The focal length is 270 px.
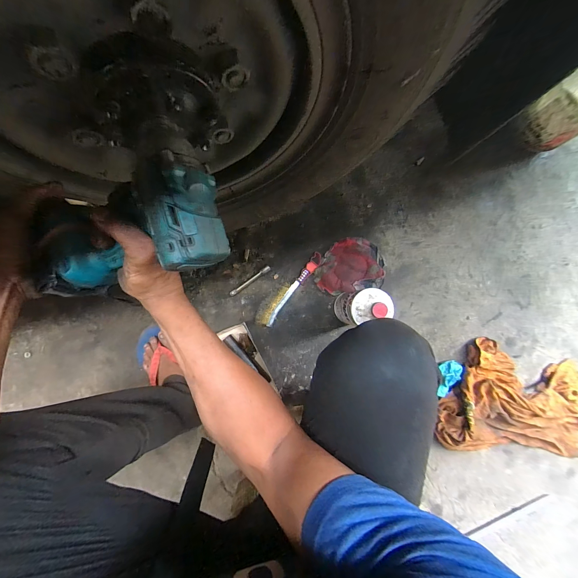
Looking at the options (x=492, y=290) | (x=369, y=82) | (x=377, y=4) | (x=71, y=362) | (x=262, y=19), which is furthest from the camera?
(x=492, y=290)

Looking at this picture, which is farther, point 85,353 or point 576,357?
point 576,357

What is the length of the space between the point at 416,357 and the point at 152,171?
0.979ft

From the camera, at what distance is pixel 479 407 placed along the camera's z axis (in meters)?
0.647

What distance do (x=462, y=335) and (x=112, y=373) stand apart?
0.910 metres

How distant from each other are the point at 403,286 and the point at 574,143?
641 mm

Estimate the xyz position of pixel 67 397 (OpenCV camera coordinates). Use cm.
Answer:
(-54.2, 26.4, 65.1)

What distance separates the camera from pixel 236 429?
0.308 m

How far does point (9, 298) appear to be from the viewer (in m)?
0.289

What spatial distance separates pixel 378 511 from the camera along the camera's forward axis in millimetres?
234

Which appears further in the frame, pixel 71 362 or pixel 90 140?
pixel 71 362

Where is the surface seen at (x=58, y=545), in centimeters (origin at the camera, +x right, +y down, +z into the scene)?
(-23.3, 25.9, 26.8)

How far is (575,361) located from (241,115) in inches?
41.63

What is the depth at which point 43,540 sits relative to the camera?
261mm

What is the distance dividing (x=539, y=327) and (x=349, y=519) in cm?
78.8

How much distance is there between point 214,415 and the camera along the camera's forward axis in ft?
1.013

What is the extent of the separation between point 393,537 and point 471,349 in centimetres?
64.5

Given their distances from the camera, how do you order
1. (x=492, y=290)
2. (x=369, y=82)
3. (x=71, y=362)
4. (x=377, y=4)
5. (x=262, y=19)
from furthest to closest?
(x=492, y=290), (x=71, y=362), (x=369, y=82), (x=262, y=19), (x=377, y=4)

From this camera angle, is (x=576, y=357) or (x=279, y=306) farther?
(x=576, y=357)

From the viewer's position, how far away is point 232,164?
1.458 feet

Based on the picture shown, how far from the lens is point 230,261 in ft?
2.288

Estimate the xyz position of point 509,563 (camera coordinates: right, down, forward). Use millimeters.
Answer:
(577, 718, 696)

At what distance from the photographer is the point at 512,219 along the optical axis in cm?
73.1
